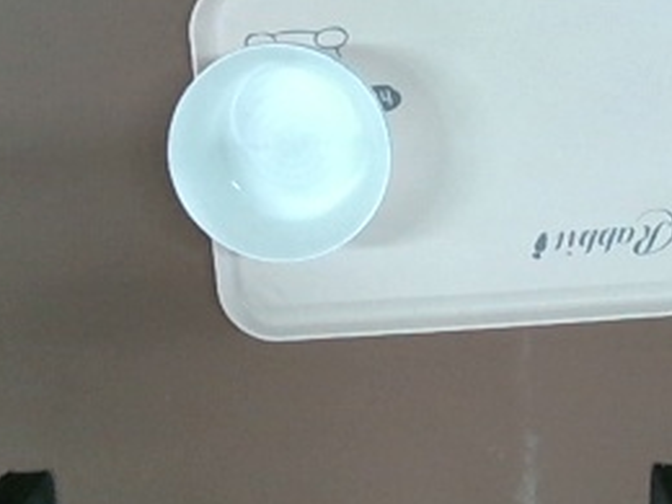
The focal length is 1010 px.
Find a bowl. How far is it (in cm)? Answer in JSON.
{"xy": [277, 153], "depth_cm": 57.4}
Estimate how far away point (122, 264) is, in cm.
60.2
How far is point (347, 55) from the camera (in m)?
0.580
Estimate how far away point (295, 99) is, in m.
0.568
